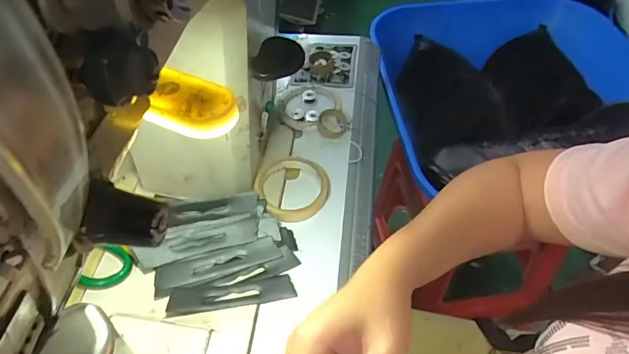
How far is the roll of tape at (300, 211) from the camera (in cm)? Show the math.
Edges: (254, 189), (330, 189)
Real size ≈ 9.4 cm
Size in pixels = 330 - 254 = 76 px
Focal length ≈ 430 px
Depth = focal length * real size / size in pixels = 430 * 9.4 / 76 = 53.2 cm
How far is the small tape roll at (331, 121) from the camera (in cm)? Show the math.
Edges: (317, 124), (349, 124)
Real size ≈ 4.4 cm
Size in pixels = 349 - 317 = 32 px
Depth = focal length * real size / size in pixels = 430 * 4.4 / 32 = 59.1 cm
